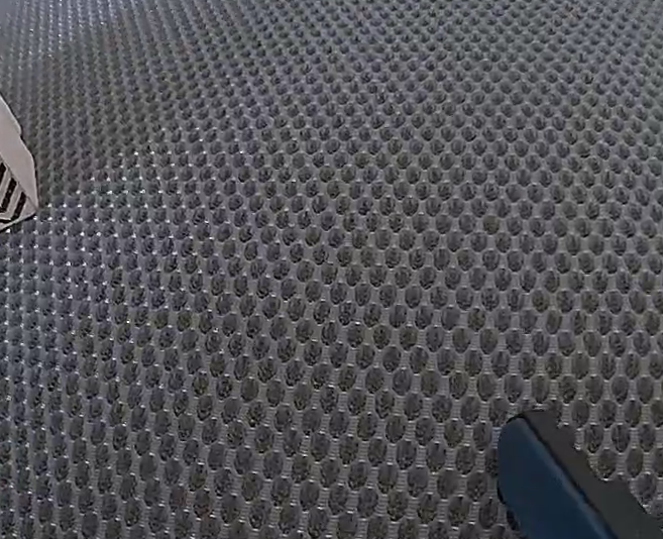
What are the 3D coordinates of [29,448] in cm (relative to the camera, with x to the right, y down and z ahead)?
(-7.2, 4.5, 13.5)

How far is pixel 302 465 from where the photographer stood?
0.128 meters

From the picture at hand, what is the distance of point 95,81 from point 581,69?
179 mm

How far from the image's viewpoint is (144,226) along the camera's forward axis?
172 millimetres

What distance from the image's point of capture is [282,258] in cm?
15.8

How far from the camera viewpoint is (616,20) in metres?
0.199

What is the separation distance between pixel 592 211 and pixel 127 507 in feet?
0.446

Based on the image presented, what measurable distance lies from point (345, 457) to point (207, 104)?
0.128m

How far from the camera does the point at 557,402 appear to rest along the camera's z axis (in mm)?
126

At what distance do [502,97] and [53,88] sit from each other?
6.77 inches

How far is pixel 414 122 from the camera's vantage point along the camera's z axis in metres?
0.181

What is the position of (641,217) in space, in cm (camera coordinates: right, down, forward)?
(8.3, -1.3, 15.0)

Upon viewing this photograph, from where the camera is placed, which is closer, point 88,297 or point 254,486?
point 254,486

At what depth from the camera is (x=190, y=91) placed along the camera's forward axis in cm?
20.7

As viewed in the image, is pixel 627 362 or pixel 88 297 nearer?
pixel 627 362

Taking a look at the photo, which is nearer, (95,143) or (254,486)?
(254,486)

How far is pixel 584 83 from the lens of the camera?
180 millimetres

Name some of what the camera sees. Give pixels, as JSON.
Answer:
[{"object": "grey mesh mat", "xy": [442, 209]}]
